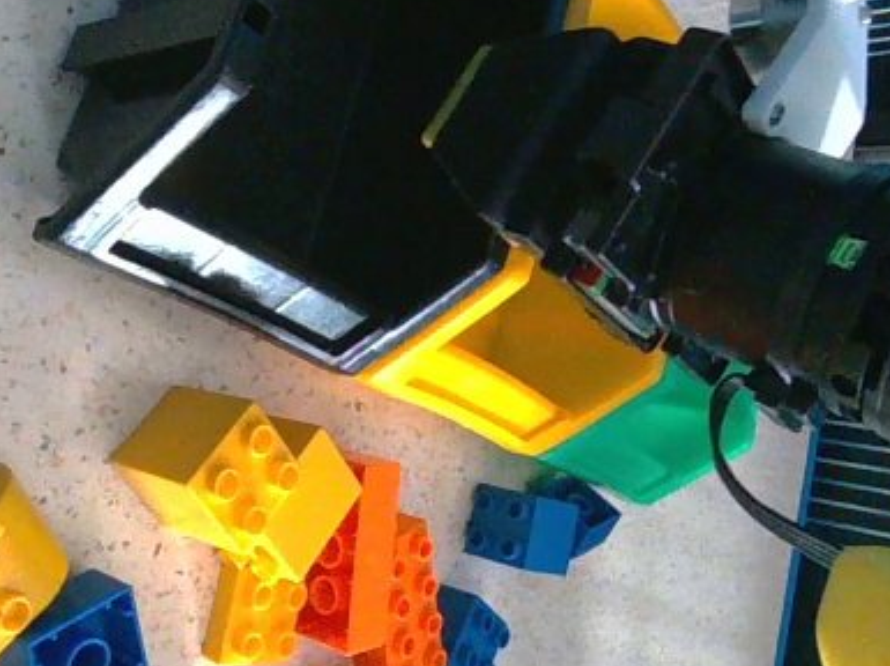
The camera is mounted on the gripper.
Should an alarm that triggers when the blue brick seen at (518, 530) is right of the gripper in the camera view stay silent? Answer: No
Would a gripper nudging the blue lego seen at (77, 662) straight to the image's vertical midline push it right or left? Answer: Right
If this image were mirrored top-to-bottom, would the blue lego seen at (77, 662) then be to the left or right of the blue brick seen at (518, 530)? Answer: Left
